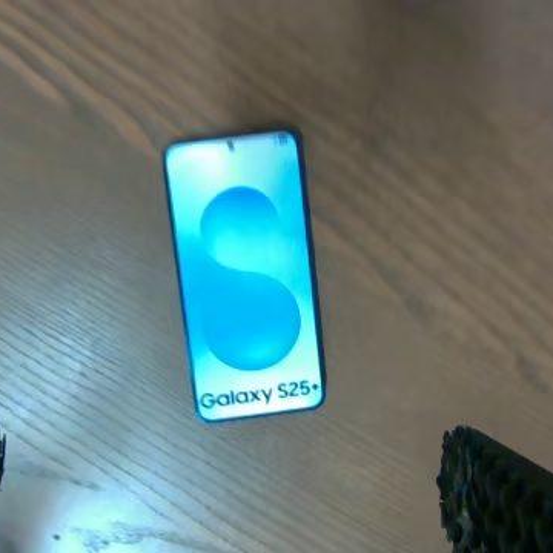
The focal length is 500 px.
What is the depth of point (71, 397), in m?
0.29
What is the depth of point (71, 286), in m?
0.28
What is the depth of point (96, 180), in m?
0.28
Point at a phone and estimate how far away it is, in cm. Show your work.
Location: (235, 175)
Endpoints: (230, 136), (263, 414)
Apparent span = √((263 − 230)² + (414 − 136)²) = 280 px
True span ≈ 15.6 cm
Distance = focal length × true span ÷ apparent span = 500 × 15.6 ÷ 280 = 27.9 cm
